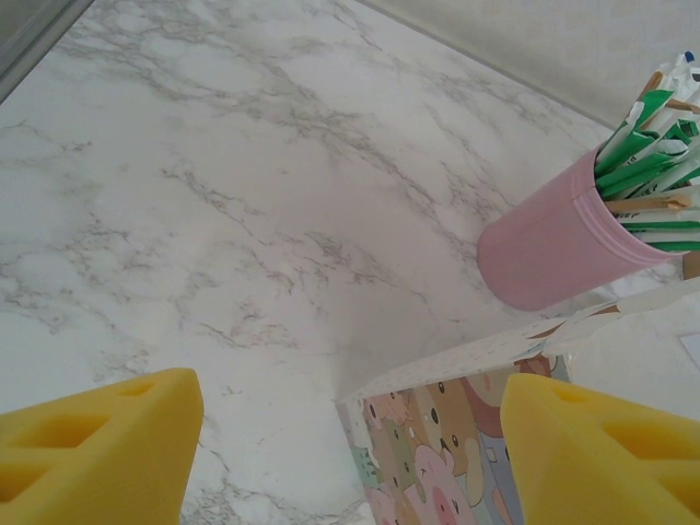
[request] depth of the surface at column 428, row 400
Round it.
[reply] roughly 8 in
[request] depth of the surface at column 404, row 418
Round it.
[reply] roughly 9 in
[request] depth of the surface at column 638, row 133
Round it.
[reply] roughly 10 in
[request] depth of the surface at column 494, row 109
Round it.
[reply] roughly 21 in
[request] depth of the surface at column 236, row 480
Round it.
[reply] roughly 12 in
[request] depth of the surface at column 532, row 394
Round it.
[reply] roughly 3 in
